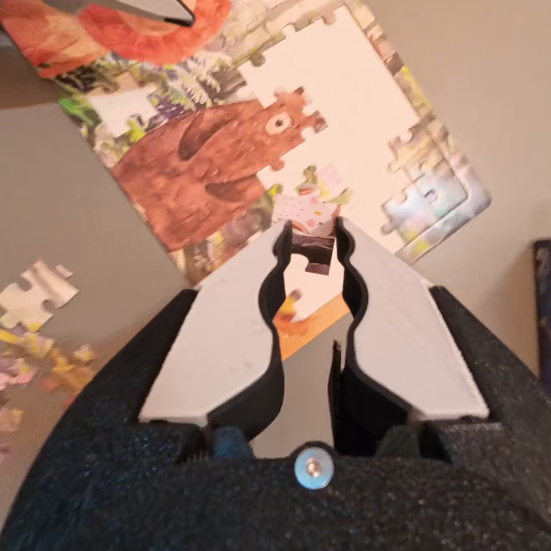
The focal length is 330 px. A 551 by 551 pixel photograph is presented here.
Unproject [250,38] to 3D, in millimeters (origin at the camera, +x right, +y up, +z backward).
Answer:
(-16, 168, -227)

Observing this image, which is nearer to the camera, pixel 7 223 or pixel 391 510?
pixel 391 510

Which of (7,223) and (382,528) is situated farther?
(7,223)

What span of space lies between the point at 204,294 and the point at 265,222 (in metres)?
0.142

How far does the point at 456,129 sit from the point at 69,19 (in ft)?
0.905

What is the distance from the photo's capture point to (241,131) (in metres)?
0.229

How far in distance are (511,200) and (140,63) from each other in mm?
285

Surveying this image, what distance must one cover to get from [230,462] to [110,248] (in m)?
0.207

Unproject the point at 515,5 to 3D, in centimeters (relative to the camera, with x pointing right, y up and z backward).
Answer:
(19.1, 21.6, -22.7)

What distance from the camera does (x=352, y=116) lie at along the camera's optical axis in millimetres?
229

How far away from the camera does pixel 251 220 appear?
0.759 feet

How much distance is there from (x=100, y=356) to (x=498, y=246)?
29.0 centimetres

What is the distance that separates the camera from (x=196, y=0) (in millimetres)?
226

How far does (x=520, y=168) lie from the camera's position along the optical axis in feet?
0.759

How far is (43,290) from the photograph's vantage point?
231mm

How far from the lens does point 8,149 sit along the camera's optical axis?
0.229 meters

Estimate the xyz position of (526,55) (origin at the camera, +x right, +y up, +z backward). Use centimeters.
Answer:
(19.9, 17.6, -22.8)

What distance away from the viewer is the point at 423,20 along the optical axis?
8.94 inches

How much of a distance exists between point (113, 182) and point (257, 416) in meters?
0.207

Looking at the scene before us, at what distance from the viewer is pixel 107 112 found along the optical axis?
0.228 meters
